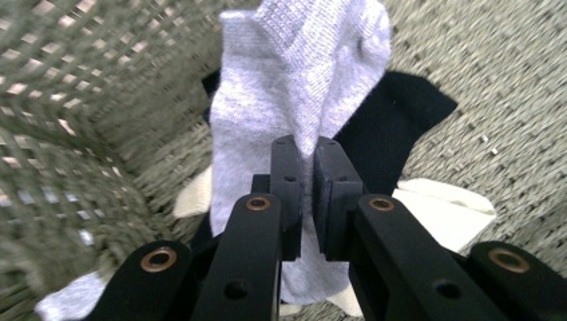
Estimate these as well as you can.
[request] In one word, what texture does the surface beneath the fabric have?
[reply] Woven
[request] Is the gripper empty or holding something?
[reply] Holding something
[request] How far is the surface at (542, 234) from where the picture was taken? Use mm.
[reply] 169
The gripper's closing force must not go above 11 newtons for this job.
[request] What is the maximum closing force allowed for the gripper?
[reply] The gripper's closing force must not go above 11 newtons.
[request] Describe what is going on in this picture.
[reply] A black two-fingered gripper is holding a light grey piece of knit fabric, which may be a sock. Black and off-white pieces of fabric lie beneath it on a woven surface. A woven side rises on the left, and another pale item is partly visible at the lower left.
